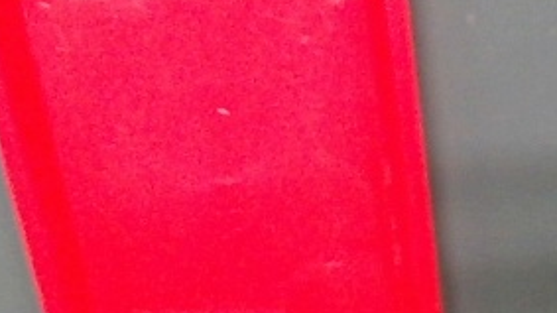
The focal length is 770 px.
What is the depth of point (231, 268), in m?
0.531
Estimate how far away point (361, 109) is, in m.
0.499
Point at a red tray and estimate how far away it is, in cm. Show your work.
Position in the image: (199, 79)
Edges: (11, 195), (421, 140)
Apparent span = √((421 - 11)² + (195 - 140)²) = 414 px
Actual span ≈ 26.6 cm
Depth = focal length · actual span / apparent span = 770 · 26.6 / 414 = 49.5 cm
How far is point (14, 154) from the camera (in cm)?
48.1
